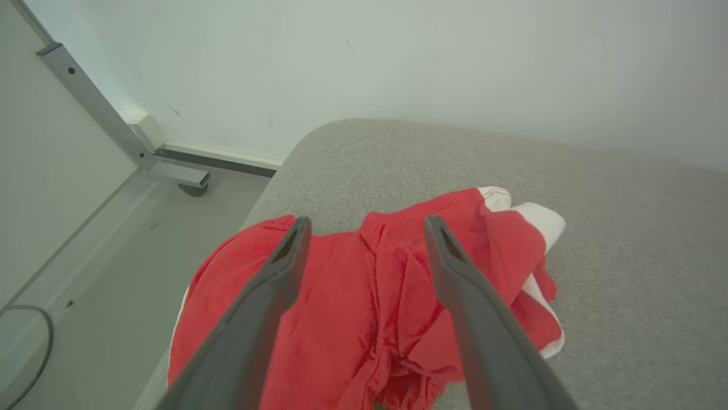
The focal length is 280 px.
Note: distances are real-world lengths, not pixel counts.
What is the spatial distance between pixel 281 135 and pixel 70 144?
1.463 ft

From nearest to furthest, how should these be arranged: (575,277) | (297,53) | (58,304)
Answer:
(575,277)
(297,53)
(58,304)

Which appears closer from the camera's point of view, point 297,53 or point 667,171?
point 667,171

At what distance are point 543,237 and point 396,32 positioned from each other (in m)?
0.37

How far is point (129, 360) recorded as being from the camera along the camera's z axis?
53.1cm

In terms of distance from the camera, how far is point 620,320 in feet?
0.63

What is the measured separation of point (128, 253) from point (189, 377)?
0.83m

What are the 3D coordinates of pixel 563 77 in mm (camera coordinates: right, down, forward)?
(284, -199, 385)

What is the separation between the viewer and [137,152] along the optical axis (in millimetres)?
688

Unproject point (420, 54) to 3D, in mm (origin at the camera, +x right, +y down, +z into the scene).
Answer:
(84, -247, 416)

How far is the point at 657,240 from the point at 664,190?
85mm

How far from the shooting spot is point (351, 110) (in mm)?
523

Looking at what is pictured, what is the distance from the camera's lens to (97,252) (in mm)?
669

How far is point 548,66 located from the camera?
38.0cm

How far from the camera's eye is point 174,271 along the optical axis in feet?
2.12

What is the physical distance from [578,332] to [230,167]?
81.0 cm

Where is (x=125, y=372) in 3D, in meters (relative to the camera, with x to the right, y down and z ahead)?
(-0.467, 0.304, 0.519)

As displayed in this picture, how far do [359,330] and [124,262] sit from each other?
757mm

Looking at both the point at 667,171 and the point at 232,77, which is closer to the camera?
the point at 667,171

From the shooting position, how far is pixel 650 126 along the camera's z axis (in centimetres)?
39.5

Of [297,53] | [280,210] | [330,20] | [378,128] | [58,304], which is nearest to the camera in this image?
[280,210]

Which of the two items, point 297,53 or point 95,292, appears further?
point 95,292

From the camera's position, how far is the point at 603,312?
197 mm
